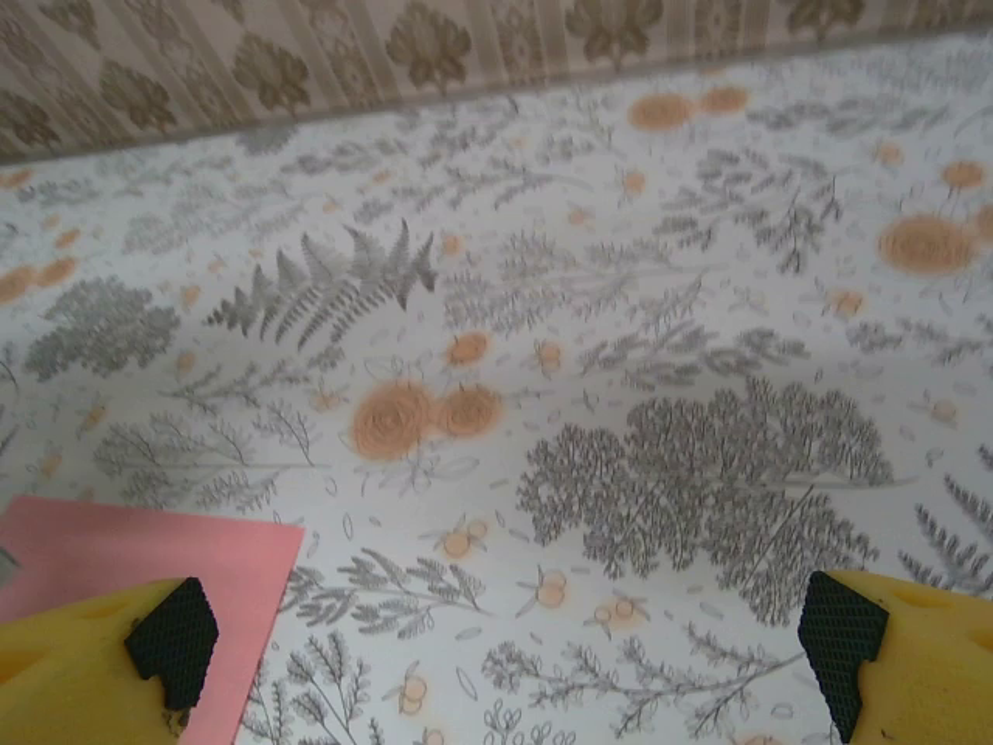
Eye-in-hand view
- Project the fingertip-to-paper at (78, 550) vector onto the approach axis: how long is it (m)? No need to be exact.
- About 0.18 m
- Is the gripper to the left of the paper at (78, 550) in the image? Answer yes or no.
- No
